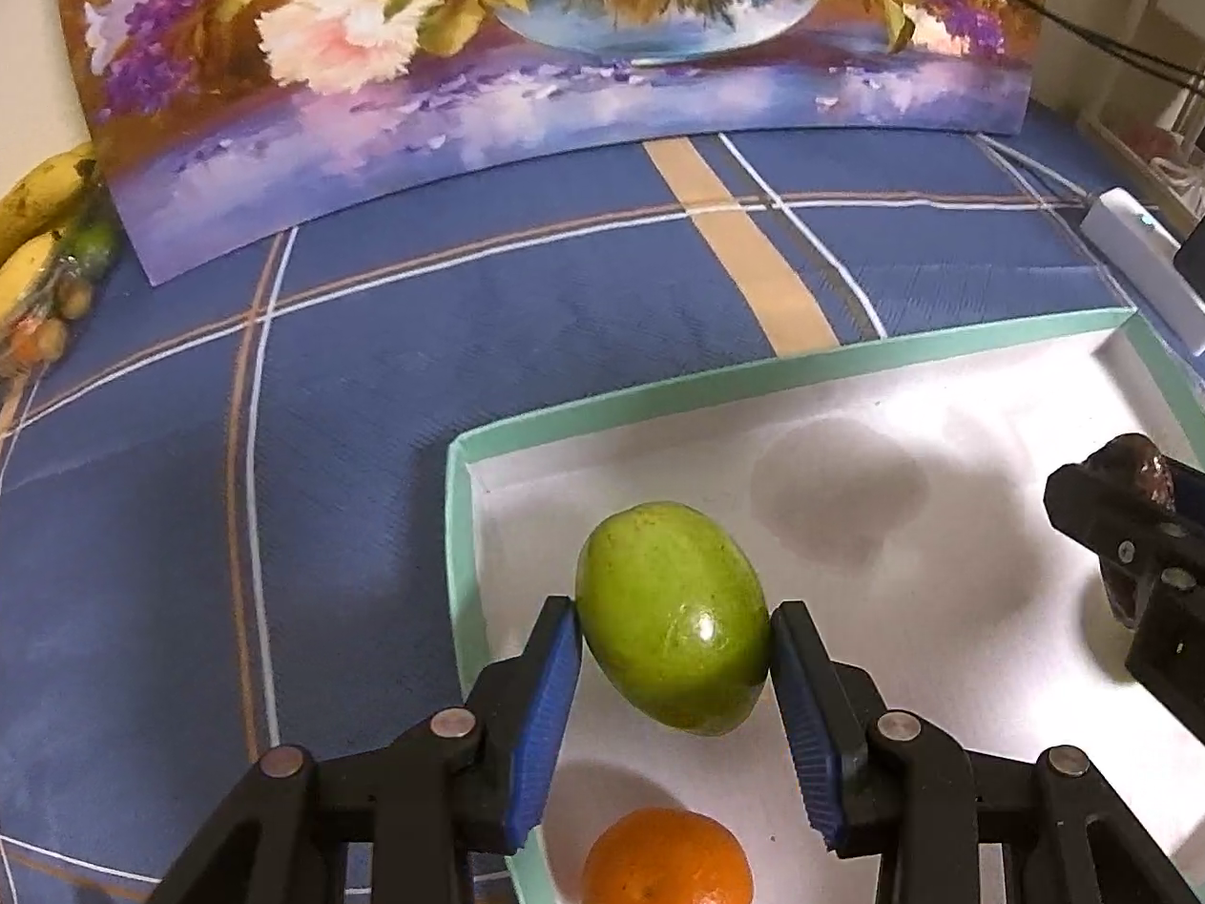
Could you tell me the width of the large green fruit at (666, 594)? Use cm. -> approx. 3.4 cm
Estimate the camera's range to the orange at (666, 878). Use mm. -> approx. 100 mm
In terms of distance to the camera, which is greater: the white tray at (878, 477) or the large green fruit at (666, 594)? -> the white tray
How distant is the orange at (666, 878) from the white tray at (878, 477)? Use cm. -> approx. 13.8 cm
